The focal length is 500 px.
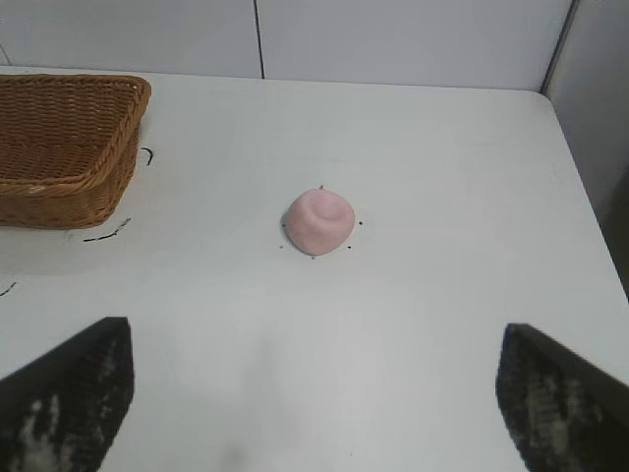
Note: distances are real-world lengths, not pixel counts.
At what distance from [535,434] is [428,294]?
34.4 cm

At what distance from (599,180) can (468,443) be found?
50.6 cm

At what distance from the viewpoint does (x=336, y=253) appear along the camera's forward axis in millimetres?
477

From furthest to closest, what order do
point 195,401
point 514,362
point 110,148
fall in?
point 110,148 → point 195,401 → point 514,362

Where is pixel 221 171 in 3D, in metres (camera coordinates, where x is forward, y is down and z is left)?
(0.560, -0.059, 0.107)

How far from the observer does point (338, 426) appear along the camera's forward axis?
1.184ft

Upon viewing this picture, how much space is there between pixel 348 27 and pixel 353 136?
153 millimetres

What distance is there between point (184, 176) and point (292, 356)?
0.834 ft

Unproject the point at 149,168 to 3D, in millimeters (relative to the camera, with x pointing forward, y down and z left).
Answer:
(563, -63, 187)

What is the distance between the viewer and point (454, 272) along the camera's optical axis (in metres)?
0.46

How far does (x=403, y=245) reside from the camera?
485 millimetres

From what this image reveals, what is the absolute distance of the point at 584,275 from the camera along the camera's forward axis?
0.46 m

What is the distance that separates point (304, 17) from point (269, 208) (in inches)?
11.21

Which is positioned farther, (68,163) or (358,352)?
(68,163)

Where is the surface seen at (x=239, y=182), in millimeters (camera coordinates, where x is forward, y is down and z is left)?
(548, -47, 85)

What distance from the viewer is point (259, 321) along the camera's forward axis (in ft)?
1.39

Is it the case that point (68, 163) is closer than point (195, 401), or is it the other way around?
point (195, 401)

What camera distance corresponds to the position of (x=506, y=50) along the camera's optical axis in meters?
0.65

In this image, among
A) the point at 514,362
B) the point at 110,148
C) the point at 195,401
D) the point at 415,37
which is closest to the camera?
the point at 514,362

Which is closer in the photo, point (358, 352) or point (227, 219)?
point (358, 352)

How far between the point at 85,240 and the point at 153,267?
8.0 centimetres

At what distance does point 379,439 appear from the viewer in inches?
13.99

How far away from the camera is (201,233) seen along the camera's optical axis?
493 millimetres
